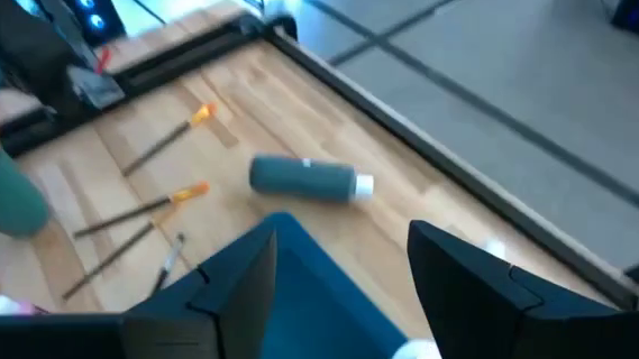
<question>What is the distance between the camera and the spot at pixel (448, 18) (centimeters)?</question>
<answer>Roughly 227.9 cm.</answer>
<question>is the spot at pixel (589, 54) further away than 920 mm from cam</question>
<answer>Yep.</answer>
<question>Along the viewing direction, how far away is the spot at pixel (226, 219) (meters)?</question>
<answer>Roughly 0.488 m.</answer>
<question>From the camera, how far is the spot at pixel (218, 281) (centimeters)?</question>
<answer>Roughly 6.9 cm.</answer>
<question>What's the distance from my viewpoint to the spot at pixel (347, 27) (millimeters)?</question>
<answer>Roughly 2239 mm.</answer>
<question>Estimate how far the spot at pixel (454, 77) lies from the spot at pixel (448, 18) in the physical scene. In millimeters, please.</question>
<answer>Roughly 578 mm.</answer>
